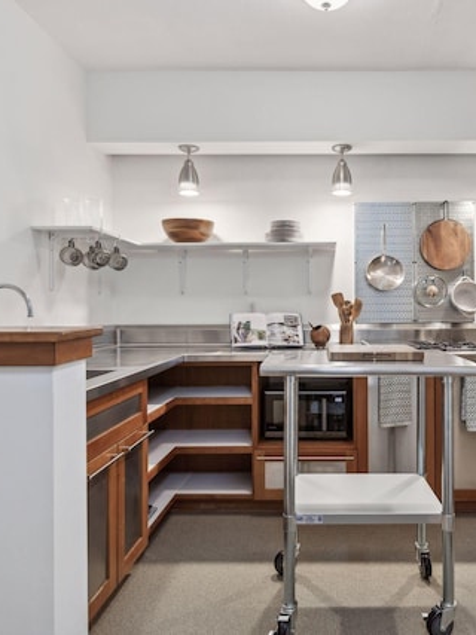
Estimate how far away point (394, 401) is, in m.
2.89
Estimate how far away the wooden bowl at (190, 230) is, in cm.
330.9
